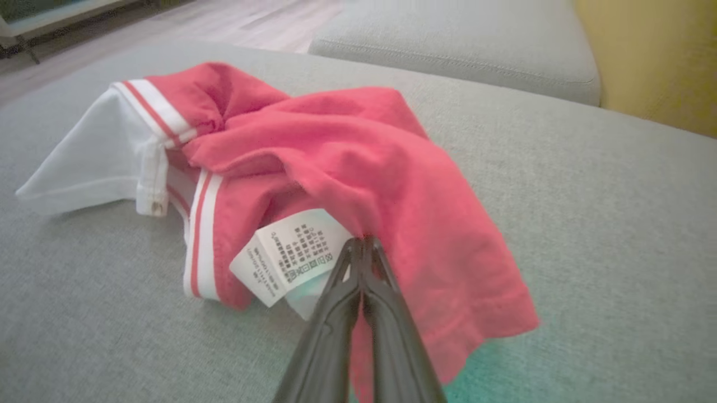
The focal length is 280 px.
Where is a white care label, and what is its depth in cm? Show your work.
Position in the image: (292, 249)
Edge pixels: (272, 223), (307, 280)
Size in pixels = √((307 − 272)² + (280 − 223)²) = 67 px
Physical size ≈ 2.6 cm
Distance = focal length × physical size ÷ size in pixels = 280 × 2.6 ÷ 67 = 10.9 cm
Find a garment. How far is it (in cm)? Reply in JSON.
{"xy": [252, 154], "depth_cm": 12.3}
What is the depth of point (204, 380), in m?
0.134
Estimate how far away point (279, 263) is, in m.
0.104
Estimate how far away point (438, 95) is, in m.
0.290
